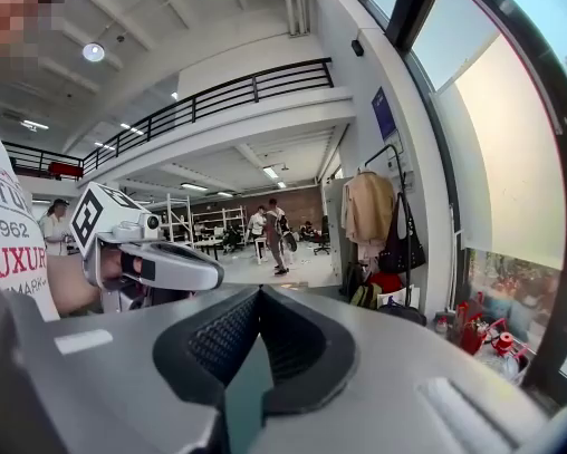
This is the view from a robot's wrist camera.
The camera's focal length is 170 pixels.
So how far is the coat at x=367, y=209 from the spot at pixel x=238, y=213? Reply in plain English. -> Best guess: 5.6 m.
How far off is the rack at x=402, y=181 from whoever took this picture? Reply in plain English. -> Estimated at 1.1 m.
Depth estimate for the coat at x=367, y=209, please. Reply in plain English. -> The coat at x=367, y=209 sits about 1.8 m away.
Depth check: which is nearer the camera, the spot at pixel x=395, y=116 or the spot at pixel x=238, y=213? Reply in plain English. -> That's the spot at pixel x=395, y=116.
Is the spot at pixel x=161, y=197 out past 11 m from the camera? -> Nope
